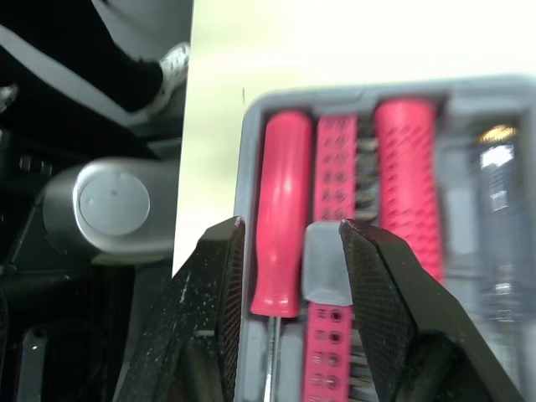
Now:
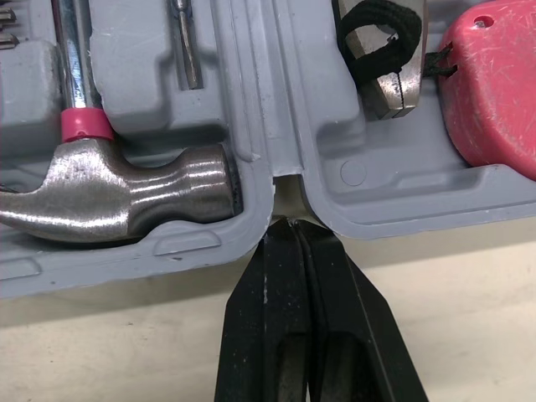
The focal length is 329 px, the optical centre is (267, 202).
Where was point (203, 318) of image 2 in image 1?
out of view
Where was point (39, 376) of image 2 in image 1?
out of view
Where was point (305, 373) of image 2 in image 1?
on the gripper
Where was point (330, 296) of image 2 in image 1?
on the gripper
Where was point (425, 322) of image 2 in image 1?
out of view
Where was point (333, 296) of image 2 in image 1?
on the gripper
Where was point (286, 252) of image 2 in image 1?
on the gripper
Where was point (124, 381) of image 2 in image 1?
out of view
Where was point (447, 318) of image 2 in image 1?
out of view
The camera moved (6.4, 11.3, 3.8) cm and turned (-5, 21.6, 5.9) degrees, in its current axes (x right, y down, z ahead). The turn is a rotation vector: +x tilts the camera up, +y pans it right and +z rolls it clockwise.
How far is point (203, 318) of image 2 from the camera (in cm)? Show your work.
In image 1: out of view, so can't triangulate
Depth by eye ≈ 10.0 cm
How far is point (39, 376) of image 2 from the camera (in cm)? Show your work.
In image 1: out of view, so can't triangulate
Depth by eye ≈ 9.5 cm
